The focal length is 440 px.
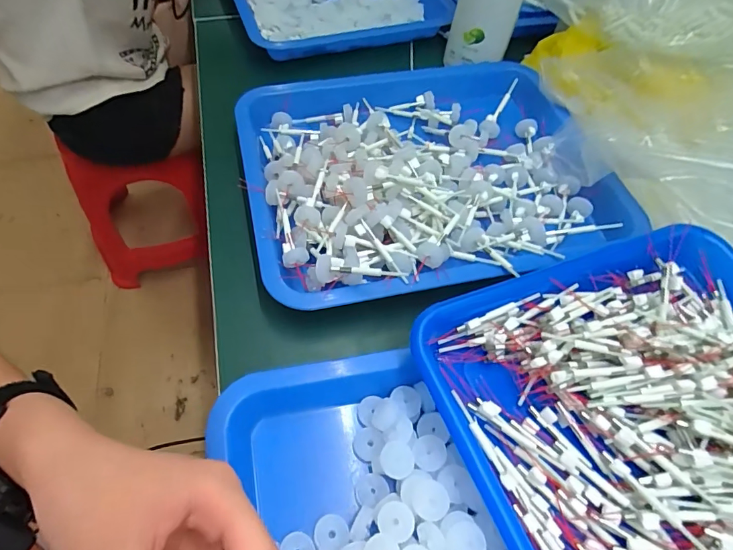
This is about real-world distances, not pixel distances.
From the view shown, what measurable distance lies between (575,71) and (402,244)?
0.27m

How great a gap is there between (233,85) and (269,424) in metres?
0.45

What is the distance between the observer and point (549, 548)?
0.791 feet

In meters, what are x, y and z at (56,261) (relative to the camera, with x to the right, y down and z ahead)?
(-0.919, -0.039, 1.243)

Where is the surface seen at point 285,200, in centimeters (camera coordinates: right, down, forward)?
(-7.0, -6.3, 37.4)

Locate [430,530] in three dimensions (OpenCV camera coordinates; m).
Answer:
(0.035, 0.144, 0.254)

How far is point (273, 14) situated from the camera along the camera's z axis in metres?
0.56

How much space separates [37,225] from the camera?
4.211 ft

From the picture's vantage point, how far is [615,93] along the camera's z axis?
445 millimetres

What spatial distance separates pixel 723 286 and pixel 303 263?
0.988 ft

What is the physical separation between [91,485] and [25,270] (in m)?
1.38

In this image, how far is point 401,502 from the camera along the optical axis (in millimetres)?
262

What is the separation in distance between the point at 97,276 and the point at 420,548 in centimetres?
126.4

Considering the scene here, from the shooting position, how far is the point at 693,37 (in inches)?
16.40

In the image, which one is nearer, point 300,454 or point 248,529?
point 248,529

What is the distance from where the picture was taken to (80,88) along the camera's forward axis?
67.2 cm

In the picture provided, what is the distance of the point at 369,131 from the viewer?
41.5cm

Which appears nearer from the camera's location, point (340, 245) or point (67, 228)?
point (340, 245)

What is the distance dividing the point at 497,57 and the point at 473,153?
0.17 metres

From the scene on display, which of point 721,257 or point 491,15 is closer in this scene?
point 721,257

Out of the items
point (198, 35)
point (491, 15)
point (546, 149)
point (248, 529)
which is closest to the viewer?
point (248, 529)

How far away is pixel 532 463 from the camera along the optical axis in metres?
0.26

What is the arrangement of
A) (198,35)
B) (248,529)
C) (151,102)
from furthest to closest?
(151,102) > (198,35) > (248,529)
